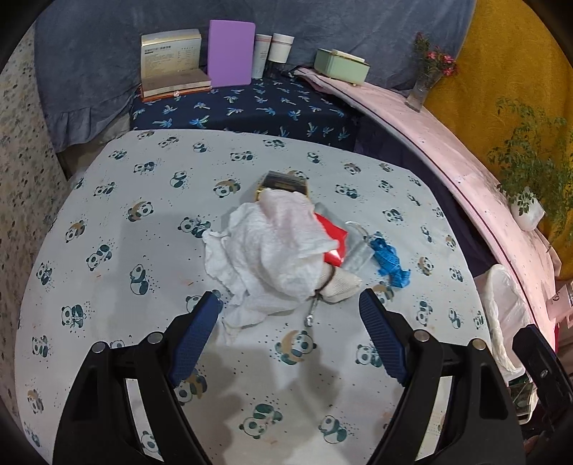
What's the range from the camera to the crumpled white tissue at [275, 247]? Roughly is fine.
174 mm.
Please give distance of the crumpled white tissue at [275, 247] from the blue scrap at [388, 259]. Roughly is fine.
142 mm.
Need to know if the blue scrap at [388, 259] is further from the camera than pixel [322, 93]. Yes or no?
No.
Can you tell how far the table at [118, 229] is from the camera? Roughly is fine.
201 mm.
